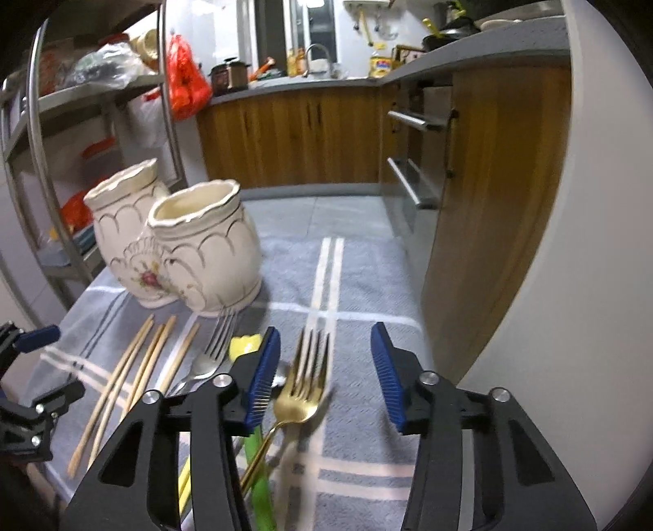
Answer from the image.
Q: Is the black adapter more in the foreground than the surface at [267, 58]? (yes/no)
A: no black adapter in view
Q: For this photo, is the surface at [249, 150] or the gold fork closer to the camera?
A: the gold fork
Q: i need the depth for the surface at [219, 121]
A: approximately 1.313 m
